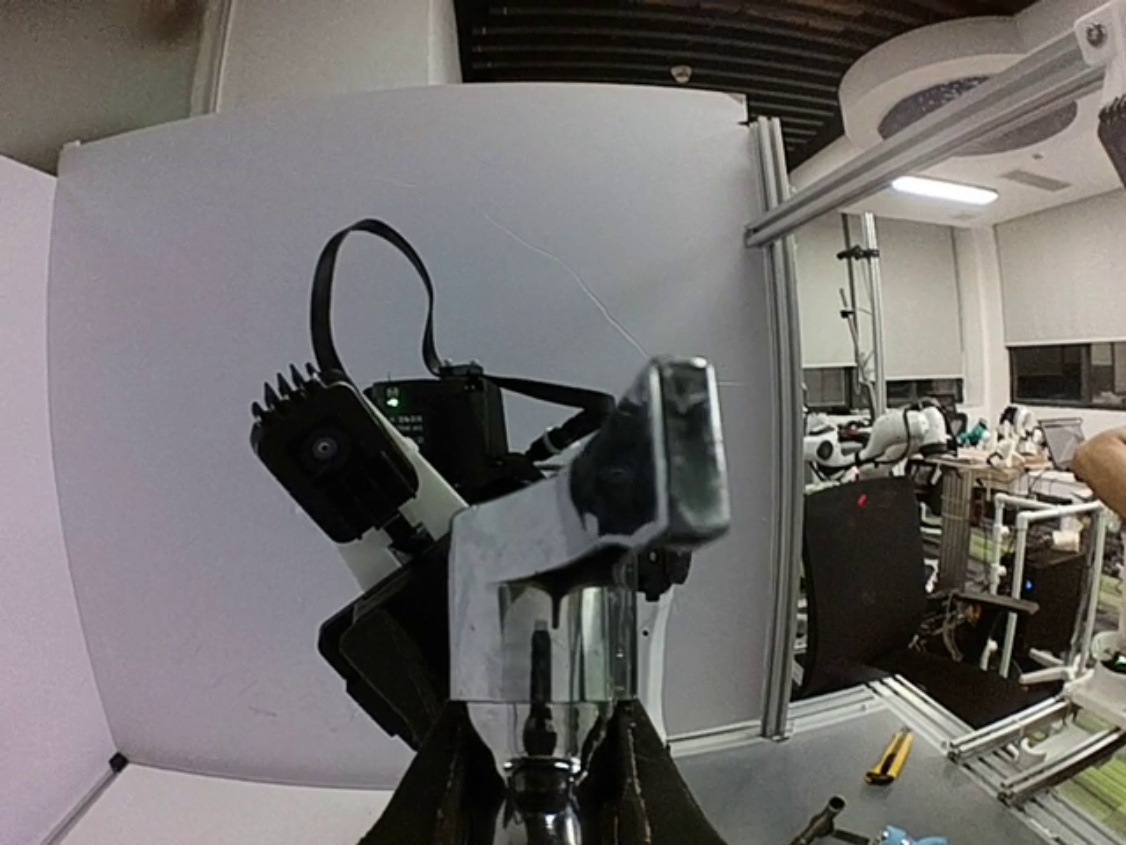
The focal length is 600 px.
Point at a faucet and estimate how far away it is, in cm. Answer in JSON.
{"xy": [541, 555], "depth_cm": 7.3}
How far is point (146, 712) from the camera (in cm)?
71.0
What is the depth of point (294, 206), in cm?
69.7
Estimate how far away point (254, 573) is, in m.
0.723
